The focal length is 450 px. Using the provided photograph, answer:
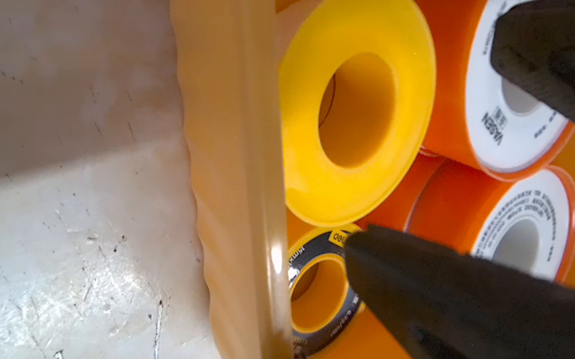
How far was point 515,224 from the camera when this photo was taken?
0.171 metres

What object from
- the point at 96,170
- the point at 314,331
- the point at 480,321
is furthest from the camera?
the point at 314,331

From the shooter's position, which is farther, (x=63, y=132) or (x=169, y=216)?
(x=169, y=216)

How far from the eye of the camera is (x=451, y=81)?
0.427 ft

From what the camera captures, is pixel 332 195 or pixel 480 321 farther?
pixel 332 195

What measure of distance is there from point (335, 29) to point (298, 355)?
0.372ft

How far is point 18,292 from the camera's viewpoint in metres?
0.119

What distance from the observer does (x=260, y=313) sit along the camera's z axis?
0.089 metres

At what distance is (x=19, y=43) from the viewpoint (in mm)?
101

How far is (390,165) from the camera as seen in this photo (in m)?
0.122

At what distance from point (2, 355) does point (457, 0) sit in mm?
157

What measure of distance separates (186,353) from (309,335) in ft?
0.144

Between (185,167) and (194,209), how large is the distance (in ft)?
0.047

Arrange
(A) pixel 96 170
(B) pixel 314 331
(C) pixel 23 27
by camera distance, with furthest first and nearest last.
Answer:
(B) pixel 314 331 → (A) pixel 96 170 → (C) pixel 23 27

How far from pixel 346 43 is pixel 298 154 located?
25 millimetres

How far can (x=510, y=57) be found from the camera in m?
0.116

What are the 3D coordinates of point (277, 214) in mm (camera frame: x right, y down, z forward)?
(-2, 6, 82)

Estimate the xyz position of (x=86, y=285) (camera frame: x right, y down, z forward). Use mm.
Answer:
(-59, 29, 131)

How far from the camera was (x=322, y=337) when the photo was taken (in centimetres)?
17.2

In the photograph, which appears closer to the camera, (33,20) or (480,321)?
(480,321)

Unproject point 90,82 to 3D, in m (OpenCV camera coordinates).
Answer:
(-0.052, -0.024, 0.114)

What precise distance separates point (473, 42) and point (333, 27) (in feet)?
0.165

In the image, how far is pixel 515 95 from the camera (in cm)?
14.2
